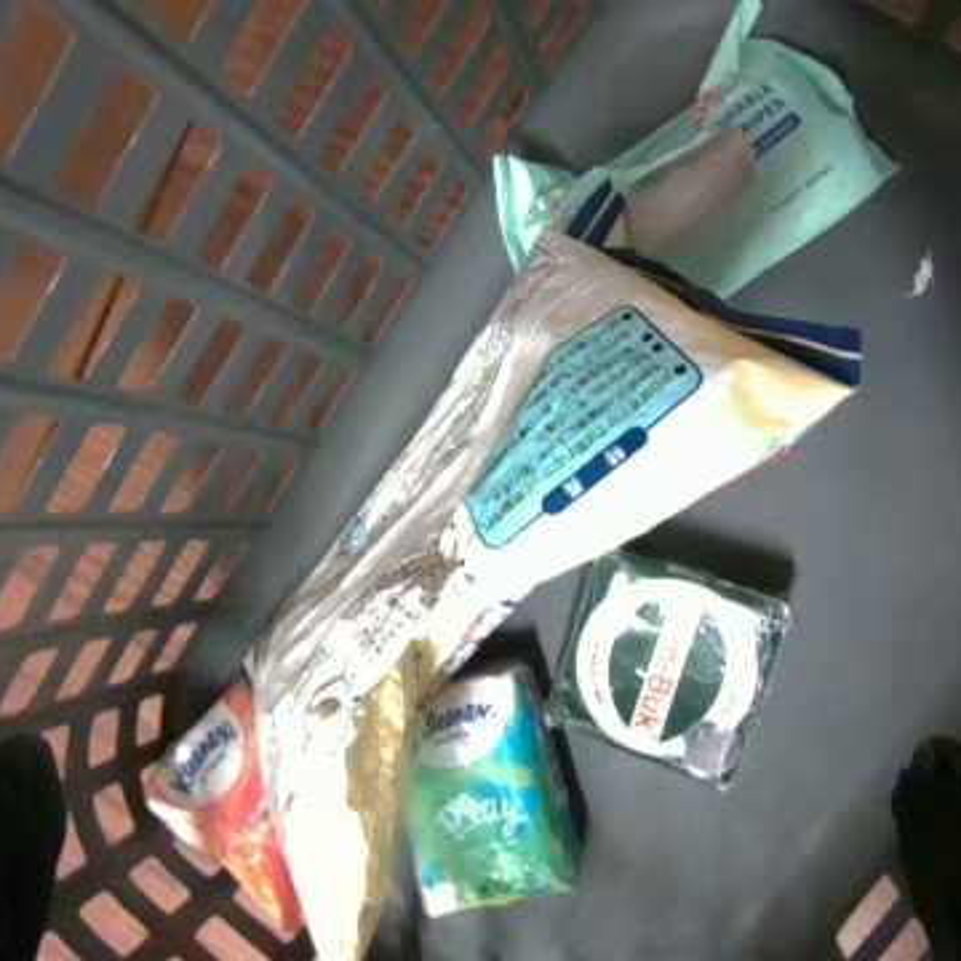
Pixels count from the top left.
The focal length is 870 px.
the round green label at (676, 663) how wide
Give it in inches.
~2.5 in.
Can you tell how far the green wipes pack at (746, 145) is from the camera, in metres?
~0.278 m.
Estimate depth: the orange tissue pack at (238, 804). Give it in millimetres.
~293 mm.
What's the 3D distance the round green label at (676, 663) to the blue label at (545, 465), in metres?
~0.115 m.
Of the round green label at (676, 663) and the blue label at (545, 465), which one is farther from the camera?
The round green label.
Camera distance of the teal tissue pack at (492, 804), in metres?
~0.281 m.
